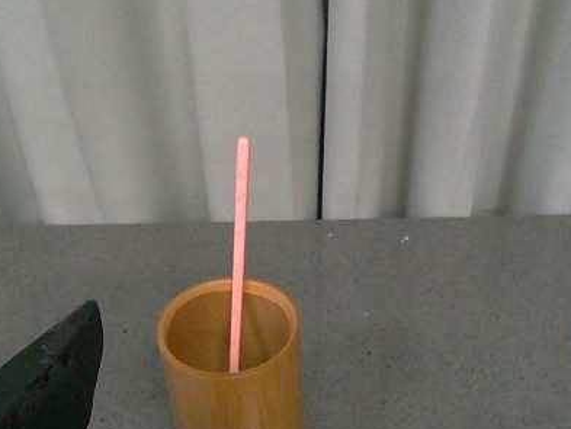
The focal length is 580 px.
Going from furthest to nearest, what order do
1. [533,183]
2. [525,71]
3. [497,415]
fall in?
[533,183] > [525,71] > [497,415]

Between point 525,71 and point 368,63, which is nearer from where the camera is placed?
point 368,63

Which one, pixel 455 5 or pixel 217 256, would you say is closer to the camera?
pixel 455 5

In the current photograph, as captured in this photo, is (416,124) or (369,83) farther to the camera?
(416,124)

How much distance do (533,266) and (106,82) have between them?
0.466m

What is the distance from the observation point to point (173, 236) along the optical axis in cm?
63.7

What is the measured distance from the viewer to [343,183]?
2.106 feet

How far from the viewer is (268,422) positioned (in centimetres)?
32.8

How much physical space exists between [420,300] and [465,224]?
145mm

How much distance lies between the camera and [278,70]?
557 mm

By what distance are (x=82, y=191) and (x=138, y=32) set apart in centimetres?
18.7

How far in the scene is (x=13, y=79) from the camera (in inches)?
22.45

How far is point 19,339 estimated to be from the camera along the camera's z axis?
1.664ft

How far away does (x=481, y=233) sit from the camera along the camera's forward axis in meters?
0.633

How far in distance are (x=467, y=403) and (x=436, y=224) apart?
0.245 meters

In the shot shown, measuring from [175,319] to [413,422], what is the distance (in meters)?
0.202

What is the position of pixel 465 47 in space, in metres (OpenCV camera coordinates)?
(0.177, -0.165, 0.563)

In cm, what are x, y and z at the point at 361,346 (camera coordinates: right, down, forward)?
(6.4, 11.2, 49.6)

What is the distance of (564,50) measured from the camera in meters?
0.597

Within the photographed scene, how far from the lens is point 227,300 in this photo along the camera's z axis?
366mm

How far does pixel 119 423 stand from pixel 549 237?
47.1 cm

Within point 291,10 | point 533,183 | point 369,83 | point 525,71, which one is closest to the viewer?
point 291,10

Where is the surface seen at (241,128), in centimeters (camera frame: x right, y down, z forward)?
(-4.5, -9.0, 59.9)
